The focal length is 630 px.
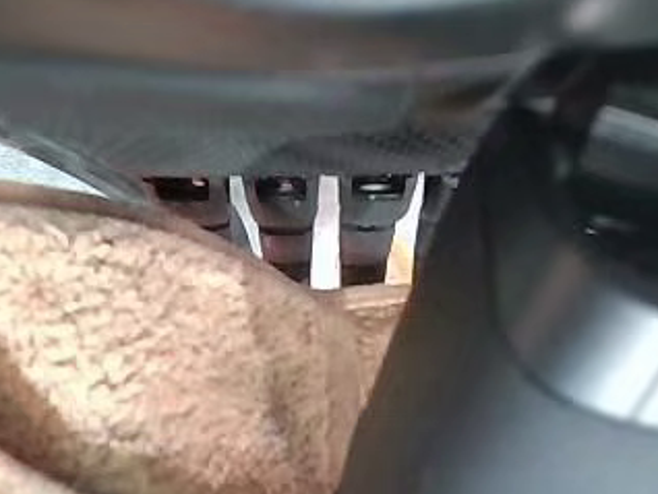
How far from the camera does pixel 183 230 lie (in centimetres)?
9.7

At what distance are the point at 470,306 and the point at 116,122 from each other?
0.145 feet

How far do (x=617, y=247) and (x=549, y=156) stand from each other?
0.036ft

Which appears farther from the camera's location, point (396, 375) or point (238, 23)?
point (396, 375)

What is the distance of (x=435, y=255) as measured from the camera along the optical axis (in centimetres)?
7.2

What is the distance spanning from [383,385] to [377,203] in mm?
48

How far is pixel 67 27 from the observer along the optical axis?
0.056m

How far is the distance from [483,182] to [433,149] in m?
0.019

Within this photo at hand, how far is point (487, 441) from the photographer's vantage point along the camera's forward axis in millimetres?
65

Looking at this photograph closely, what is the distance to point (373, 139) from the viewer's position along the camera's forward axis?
0.271 ft

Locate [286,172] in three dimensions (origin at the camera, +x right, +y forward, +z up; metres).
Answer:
(-0.007, 0.094, 0.011)

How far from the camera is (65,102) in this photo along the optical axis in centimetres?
6.6

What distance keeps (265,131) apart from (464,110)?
0.074ft

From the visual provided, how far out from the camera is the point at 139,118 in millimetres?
71

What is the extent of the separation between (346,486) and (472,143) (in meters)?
0.051

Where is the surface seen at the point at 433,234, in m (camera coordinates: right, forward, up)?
(0.012, 0.073, 0.001)

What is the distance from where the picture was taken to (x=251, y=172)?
93 mm

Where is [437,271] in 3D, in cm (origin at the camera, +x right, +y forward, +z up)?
(1.2, 7.1, -0.3)

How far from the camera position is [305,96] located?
2.55 inches

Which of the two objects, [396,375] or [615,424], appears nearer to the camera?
[615,424]
